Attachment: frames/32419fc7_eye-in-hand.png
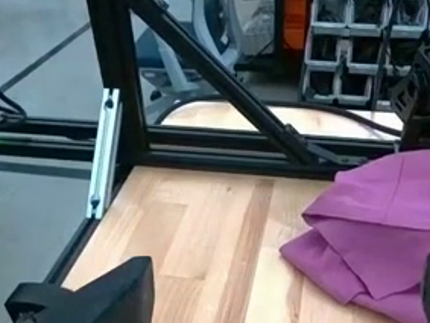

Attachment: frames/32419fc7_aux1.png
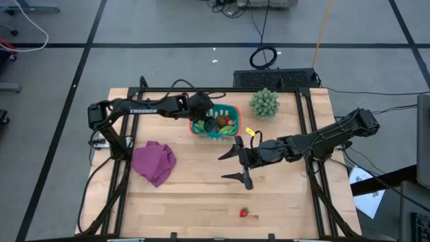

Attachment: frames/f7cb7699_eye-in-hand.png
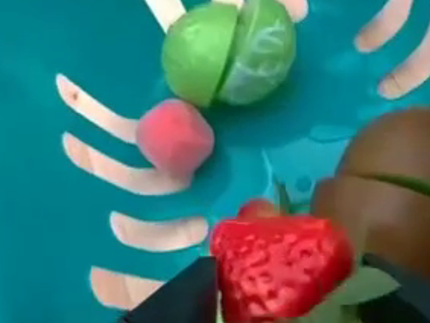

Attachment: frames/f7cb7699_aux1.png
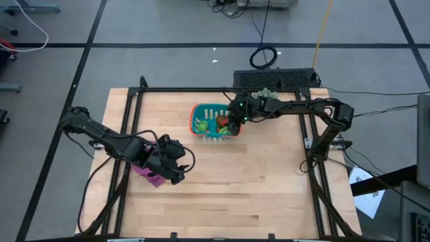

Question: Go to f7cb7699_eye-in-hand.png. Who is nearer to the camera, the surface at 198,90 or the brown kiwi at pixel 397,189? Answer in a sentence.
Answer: Between the surface at 198,90 and the brown kiwi at pixel 397,189, the one closer to the camera is the brown kiwi at pixel 397,189.

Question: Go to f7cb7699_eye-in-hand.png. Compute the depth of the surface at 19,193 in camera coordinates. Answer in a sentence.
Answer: The camera's distance to the surface at 19,193 comes out to 14.2 centimeters.

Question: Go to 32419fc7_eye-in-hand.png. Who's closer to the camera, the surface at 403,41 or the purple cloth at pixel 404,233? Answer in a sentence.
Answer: Between the surface at 403,41 and the purple cloth at pixel 404,233, the lens is nearest to the purple cloth at pixel 404,233.

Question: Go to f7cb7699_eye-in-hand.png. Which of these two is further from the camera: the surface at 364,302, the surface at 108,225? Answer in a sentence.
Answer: Measured from the camera, the farther of the surface at 364,302 and the surface at 108,225 is the surface at 108,225.

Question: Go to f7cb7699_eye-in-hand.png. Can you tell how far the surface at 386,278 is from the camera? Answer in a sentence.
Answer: The surface at 386,278 sits 8.9 centimeters from the camera.

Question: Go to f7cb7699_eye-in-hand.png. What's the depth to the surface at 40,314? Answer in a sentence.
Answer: Measured from the camera, the surface at 40,314 is 12.5 centimeters away.

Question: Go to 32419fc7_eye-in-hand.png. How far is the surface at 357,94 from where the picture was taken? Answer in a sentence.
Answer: The range from the camera to the surface at 357,94 is 221.7 centimeters.

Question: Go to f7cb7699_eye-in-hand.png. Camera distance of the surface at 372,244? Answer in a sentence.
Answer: The camera depth at the surface at 372,244 is 14.1 centimeters.

